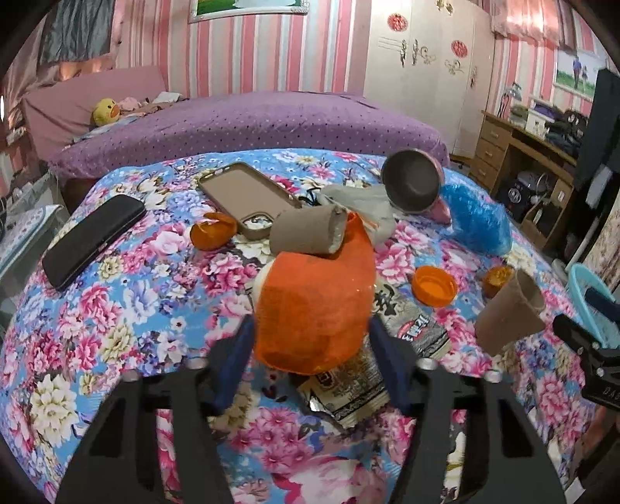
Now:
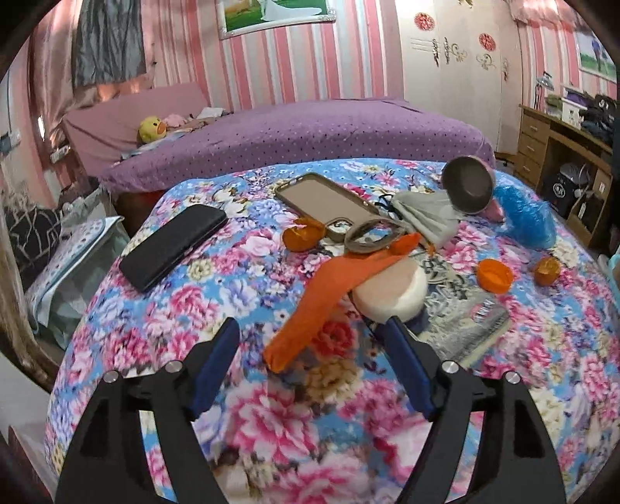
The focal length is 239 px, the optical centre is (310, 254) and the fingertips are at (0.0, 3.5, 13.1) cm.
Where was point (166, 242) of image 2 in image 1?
[82, 237]
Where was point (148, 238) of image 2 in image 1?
[71, 231]
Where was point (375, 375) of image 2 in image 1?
[274, 403]
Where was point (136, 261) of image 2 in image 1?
[55, 256]
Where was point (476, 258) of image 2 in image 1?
[413, 264]
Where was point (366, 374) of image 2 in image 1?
[263, 401]
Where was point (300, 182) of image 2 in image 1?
[227, 172]
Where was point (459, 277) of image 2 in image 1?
[388, 288]
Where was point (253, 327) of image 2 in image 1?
[149, 335]
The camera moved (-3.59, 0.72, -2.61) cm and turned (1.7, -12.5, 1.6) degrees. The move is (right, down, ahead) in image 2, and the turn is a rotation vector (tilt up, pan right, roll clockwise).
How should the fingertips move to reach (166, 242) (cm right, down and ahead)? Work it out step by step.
Match in image 1: (82, 237)
Lens distortion: too large to triangulate
Depth by eye ≈ 25.9 cm
Right of the camera ≈ -18.0 cm
Down from the camera ≈ -1.5 cm
From the fingertips = (right, down, depth) − fingertips = (-18.0, -1.5, 25.9) − (0.0, 3.5, 13.1) = (-18.0, -5.0, 12.8) cm
If I closed now, would that point be between the fingertips? no
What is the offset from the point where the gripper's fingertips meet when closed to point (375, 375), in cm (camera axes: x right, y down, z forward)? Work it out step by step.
Match in image 1: (274, 403)
Lens distortion: too large to triangulate
Depth by eye ≈ 14.0 cm
Right of the camera ≈ 4.3 cm
Down from the camera ≈ 8.0 cm
From the fingertips = (right, down, depth) − fingertips = (4.3, 8.0, 14.0) − (0.0, 3.5, 13.1) = (4.3, 4.5, 0.9) cm
If I closed now, would that point be between the fingertips? no
